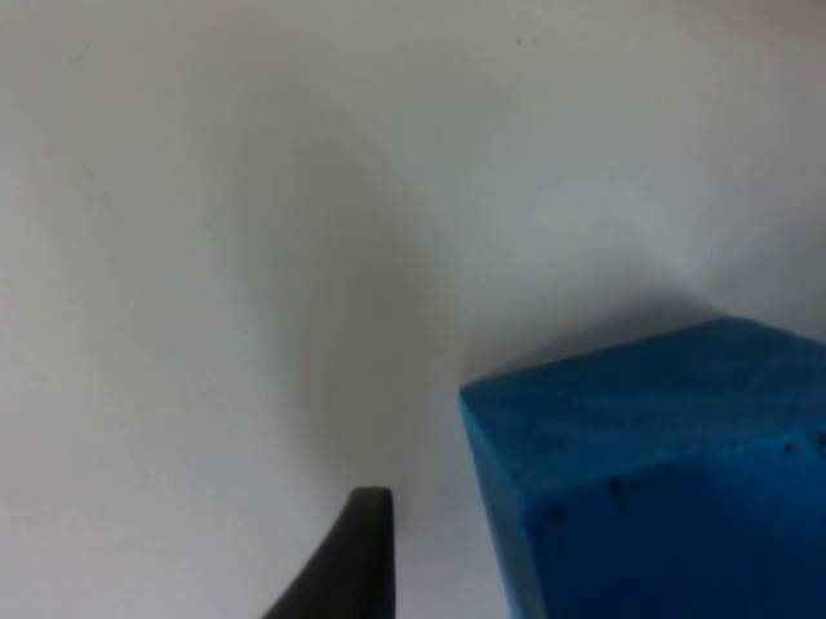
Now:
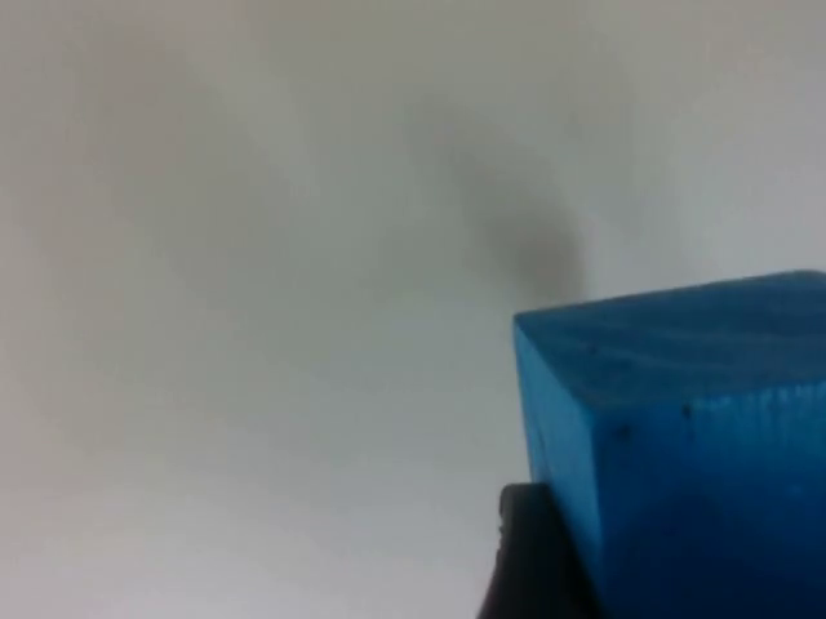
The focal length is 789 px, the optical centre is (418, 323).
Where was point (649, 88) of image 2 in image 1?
out of view
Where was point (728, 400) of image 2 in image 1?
on the gripper
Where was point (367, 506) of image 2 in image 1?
out of view
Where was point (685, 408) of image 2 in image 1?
on the gripper
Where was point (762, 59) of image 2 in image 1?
out of view
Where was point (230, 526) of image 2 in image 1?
out of view
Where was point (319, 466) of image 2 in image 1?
out of view
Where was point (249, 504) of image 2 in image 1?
out of view
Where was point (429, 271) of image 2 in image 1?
hidden
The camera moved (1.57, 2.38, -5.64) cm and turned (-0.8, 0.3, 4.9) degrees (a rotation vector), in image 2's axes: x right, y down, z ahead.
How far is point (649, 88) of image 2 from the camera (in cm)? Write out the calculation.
In image 1: out of view, so can't triangulate
Depth by eye ≈ 18.6 cm
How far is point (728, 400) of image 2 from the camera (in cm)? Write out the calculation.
In image 1: it moves with the camera, so can't triangulate
Depth by eye ≈ 8.0 cm
